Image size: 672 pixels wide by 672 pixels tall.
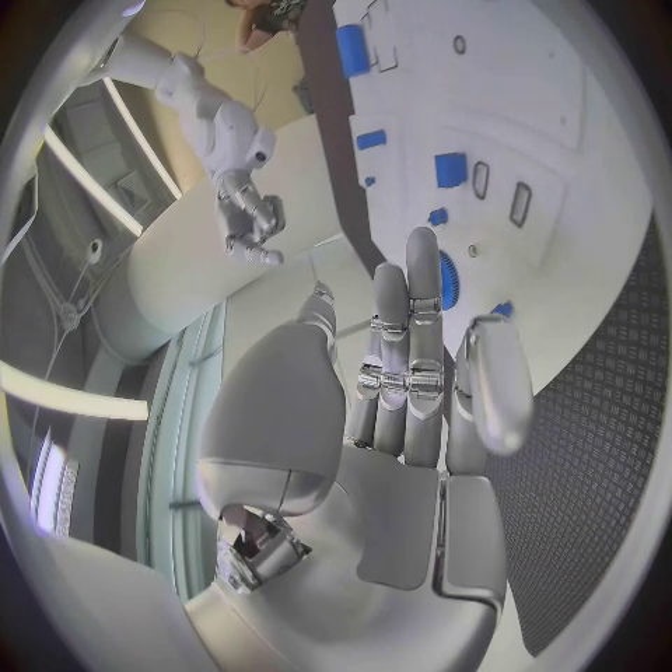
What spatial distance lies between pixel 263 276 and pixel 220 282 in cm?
51.9

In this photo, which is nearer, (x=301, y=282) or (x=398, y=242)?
(x=398, y=242)

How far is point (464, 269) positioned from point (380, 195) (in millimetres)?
194

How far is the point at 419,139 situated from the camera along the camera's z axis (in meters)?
0.144

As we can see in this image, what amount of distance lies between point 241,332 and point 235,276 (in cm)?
40.4

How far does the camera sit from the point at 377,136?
175 mm

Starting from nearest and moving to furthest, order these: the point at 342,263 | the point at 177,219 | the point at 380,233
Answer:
the point at 380,233 < the point at 177,219 < the point at 342,263

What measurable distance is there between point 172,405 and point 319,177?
200.7 cm

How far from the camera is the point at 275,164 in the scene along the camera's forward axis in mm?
1084

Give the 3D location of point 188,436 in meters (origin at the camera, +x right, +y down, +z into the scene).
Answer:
(-1.307, 0.681, 1.275)

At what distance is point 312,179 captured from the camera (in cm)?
123.1

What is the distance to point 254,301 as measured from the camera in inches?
68.60

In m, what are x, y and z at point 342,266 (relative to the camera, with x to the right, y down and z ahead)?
(0.031, -0.525, 1.701)

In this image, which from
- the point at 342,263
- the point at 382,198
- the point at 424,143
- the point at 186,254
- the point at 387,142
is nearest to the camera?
the point at 424,143

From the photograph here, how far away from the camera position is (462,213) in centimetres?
13.8

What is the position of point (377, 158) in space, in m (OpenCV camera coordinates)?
(0.056, -0.211, 0.231)

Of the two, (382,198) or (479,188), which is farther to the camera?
(382,198)

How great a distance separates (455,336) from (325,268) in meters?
1.635

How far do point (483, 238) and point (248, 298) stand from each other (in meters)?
1.968

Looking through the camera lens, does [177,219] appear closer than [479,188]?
No

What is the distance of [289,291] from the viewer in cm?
169.0

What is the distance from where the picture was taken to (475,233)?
0.433 ft

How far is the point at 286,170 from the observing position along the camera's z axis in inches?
44.49
